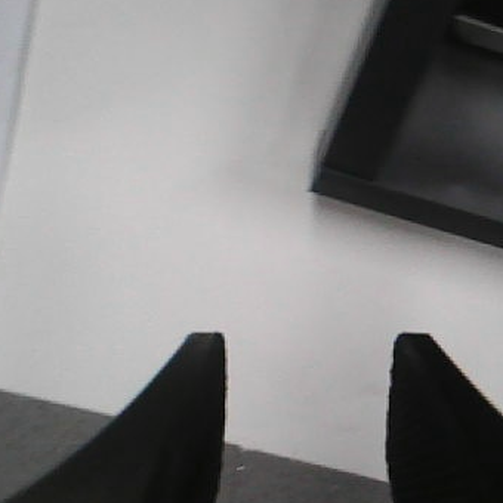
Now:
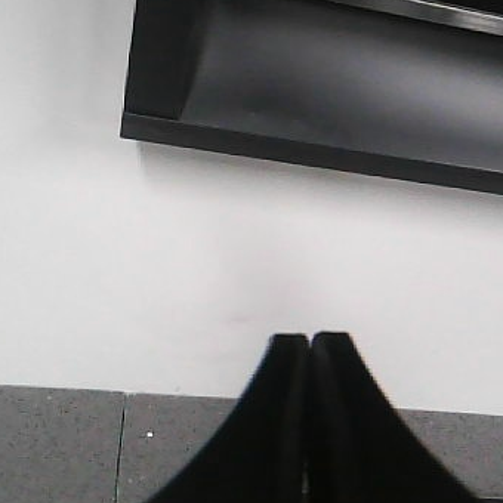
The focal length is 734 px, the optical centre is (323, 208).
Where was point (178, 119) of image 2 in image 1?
[375, 180]
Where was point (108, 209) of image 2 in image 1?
[269, 257]
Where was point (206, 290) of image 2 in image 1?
[349, 357]
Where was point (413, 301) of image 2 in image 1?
out of view
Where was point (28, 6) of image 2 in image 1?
[237, 43]
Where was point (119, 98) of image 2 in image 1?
[309, 147]
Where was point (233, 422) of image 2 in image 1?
on the gripper
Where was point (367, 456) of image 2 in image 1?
on the gripper
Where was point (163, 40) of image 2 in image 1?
[382, 98]
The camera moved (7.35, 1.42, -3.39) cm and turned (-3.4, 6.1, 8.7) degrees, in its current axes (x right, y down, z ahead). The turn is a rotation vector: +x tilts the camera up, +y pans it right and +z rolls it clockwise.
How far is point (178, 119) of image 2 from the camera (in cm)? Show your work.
In image 1: (375, 180)
Lens distortion: small
Corrected for the turn = (375, 180) rotated by (3.4, -6.1, -8.7) degrees = (289, 135)
Parallax in x = 289 − 178 = 111 px
Pixels from centre = 289 − 323 = -34 px
Depth = (focal length × move right − pixels from centre × move ahead) ÷ parallax = (734 × 7.35 − (-34) × (-3.39)) ÷ 111 = (5394.9 − 115.26) ÷ 111 = 5279.64 ÷ 111 = 47.6 cm
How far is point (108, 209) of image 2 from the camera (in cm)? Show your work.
In image 1: (269, 257)
Lens distortion: small
Corrected for the turn = (269, 257) rotated by (3.4, -6.1, -8.7) degrees = (195, 228)
Parallax in x = 195 − 108 = 87 px
Pixels from centre = 195 − 323 = -128 px
Depth = (focal length × move right − pixels from centre × move ahead) ÷ parallax = (734 × 7.35 − (-128) × (-3.39)) ÷ 87 = (5394.9 − 433.92) ÷ 87 = 4960.98 ÷ 87 = 57.0 cm
